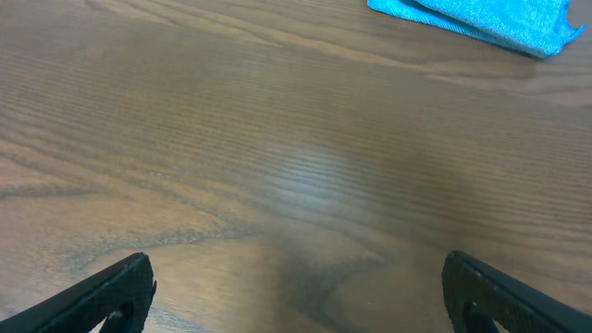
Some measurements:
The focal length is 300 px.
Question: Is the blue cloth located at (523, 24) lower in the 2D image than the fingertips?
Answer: No.

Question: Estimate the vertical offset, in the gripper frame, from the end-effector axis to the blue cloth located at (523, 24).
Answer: 0.076 m up.

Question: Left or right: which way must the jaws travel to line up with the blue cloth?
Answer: Right.

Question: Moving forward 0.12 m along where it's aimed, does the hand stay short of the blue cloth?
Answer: Yes.

